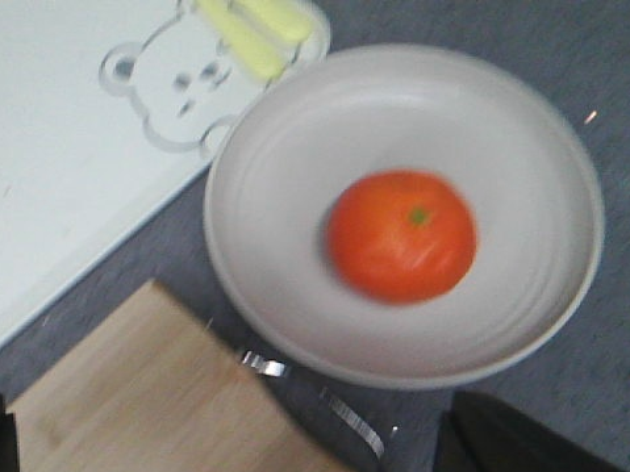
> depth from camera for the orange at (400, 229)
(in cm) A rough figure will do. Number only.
30
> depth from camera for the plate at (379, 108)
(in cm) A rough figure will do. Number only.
37
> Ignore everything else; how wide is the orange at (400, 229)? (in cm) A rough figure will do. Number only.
7
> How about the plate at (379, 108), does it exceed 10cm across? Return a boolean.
true
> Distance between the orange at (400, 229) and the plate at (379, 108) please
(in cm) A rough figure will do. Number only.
11
